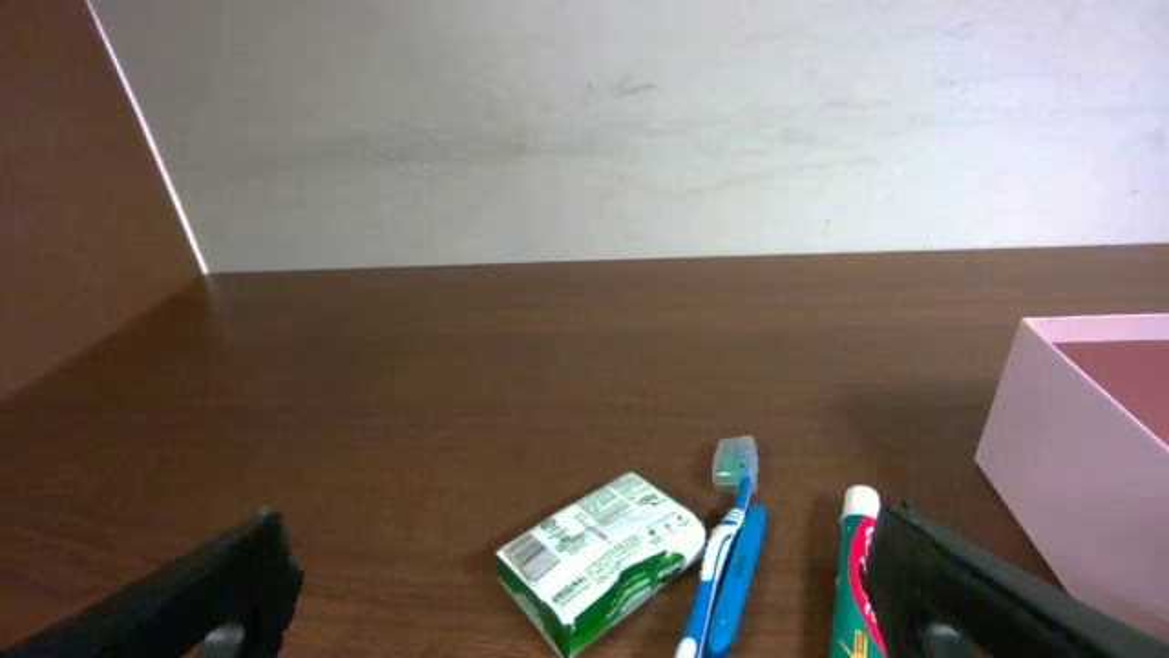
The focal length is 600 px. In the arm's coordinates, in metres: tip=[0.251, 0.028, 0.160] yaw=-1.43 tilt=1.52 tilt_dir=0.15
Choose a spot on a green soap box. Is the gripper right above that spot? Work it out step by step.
Green soap box: at (600, 560)
Going straight down, the gripper lands: below the image
Error right in the image: about -0.006 m
Error up in the image: about 0.110 m
Image right, in the arm's axes = (cos(yaw), sin(yaw)) = (cos(-1.43), sin(-1.43)) = (0.140, -0.990)
Image up, in the arm's axes = (-sin(yaw), cos(yaw)) = (0.990, 0.140)
Move = error right * image right + error up * image up = -0.006 * (0.140, -0.990) + 0.110 * (0.990, 0.140) = (0.108, 0.021) m
Target = tip + move = (0.251, 0.028) + (0.108, 0.021) = (0.359, 0.049) m
Distance to move = sqrt(0.108^2 + 0.021^2) = 0.110 m
Lined up (within 0.02 m)? 0.110 >= 0.02, so no
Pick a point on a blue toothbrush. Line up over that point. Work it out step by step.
Blue toothbrush: at (709, 589)
Going straight down, the gripper lands: below the image
Error right in the image: about 0.042 m
Error up in the image: about 0.103 m
Image right, in the arm's axes = (cos(yaw), sin(yaw)) = (cos(-1.43), sin(-1.43)) = (0.140, -0.990)
Image up, in the arm's axes = (-sin(yaw), cos(yaw)) = (0.990, 0.140)
Move = error right * image right + error up * image up = 0.042 * (0.140, -0.990) + 0.103 * (0.990, 0.140) = (0.108, -0.027) m
Target = tip + move = (0.251, 0.028) + (0.108, -0.027) = (0.359, 0.001) m
Distance to move = sqrt(0.108^2 + (-0.027)^2) = 0.111 m
Lined up before moving (within 0.02 m)? 0.111 >= 0.02, so no
